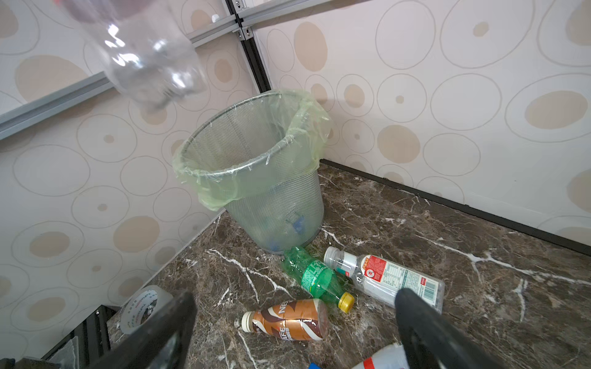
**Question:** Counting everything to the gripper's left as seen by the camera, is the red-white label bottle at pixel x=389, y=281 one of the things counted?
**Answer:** no

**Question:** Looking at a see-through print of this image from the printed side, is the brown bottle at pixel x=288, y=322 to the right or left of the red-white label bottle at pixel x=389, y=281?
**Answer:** left

